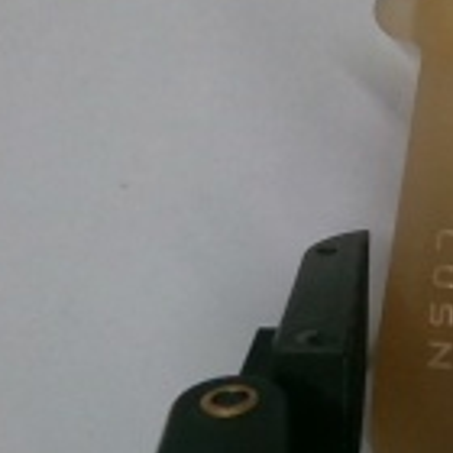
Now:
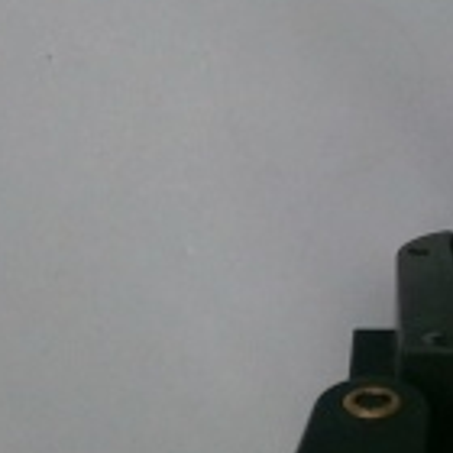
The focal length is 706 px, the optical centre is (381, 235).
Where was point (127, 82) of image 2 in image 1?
out of view
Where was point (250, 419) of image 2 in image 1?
out of view
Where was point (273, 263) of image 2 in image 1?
out of view
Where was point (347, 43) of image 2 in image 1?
out of view
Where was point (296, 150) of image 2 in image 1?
out of view
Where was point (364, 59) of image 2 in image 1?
out of view
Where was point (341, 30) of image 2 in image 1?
out of view
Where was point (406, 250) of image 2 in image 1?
on the gripper
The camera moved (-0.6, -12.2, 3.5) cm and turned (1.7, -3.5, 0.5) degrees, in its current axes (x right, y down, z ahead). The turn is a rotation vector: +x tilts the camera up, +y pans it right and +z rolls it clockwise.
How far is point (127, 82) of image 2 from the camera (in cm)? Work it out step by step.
Match in image 1: out of view, so can't triangulate
Depth ≈ 14.5 cm
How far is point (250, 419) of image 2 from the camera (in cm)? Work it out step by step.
Match in image 1: out of view, so can't triangulate
Depth ≈ 12.0 cm
